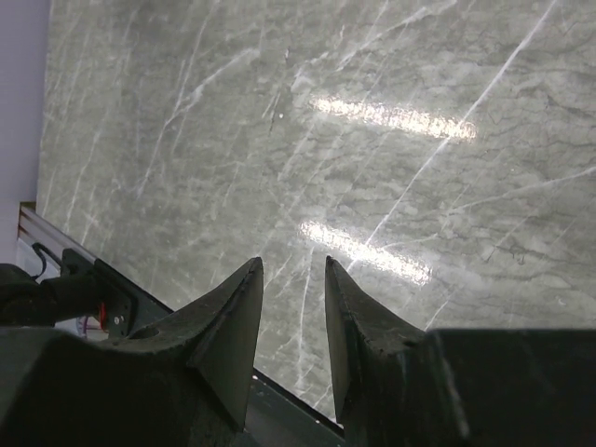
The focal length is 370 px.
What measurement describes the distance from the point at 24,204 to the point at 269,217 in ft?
1.96

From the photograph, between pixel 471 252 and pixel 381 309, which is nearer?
pixel 381 309

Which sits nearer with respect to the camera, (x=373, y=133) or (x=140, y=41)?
(x=373, y=133)

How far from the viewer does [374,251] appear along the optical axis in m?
0.30

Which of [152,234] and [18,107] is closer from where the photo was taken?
[152,234]

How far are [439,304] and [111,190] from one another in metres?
0.46

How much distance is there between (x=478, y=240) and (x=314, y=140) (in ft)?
0.52

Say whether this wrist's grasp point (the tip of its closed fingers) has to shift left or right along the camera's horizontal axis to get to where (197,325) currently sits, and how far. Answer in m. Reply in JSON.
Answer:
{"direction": "left", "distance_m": 0.019}

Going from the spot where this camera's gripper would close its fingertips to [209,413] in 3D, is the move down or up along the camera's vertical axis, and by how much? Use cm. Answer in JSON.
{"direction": "down", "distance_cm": 2.1}

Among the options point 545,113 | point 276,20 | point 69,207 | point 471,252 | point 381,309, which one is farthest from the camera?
point 69,207

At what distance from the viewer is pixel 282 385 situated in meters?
0.36

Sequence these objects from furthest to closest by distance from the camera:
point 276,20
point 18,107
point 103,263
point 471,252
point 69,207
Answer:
point 18,107 → point 69,207 → point 103,263 → point 276,20 → point 471,252

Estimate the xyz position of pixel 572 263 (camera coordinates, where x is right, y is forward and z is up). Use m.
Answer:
(0.168, 0.227, -0.026)

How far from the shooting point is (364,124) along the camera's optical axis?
299mm

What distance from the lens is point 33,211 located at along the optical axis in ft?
2.18

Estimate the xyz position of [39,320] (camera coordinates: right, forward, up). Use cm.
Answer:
(-33.4, 45.5, -12.5)

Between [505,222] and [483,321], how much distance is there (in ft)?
0.24

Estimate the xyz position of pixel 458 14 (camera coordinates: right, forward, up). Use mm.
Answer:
(108, 255, 146)

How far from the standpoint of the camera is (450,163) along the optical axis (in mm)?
264

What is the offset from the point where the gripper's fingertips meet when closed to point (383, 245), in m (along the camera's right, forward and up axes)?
(0.068, 0.146, -0.001)

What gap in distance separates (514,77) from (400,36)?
8.9 cm

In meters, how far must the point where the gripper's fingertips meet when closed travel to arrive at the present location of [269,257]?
0.21

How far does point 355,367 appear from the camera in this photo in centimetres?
6.3

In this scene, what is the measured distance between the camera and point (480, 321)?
0.847ft

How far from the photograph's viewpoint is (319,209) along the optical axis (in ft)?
1.07

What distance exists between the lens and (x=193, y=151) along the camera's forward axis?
16.29 inches

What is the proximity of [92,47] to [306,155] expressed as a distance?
0.41m
